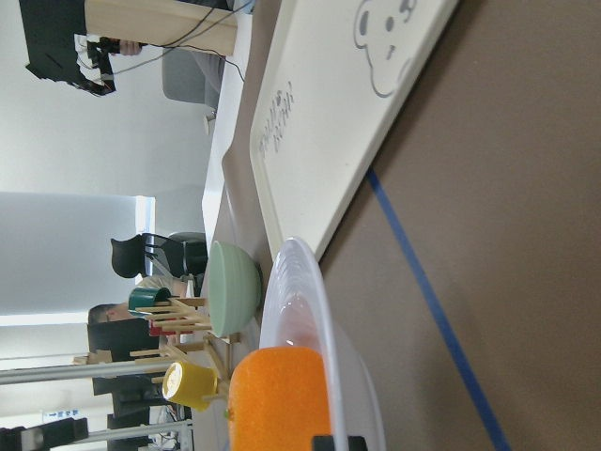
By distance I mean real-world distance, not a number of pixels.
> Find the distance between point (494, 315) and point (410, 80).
160 mm
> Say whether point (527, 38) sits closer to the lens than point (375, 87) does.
Yes
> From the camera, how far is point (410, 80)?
289 mm
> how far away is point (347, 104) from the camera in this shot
380 mm
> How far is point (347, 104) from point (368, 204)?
95 mm
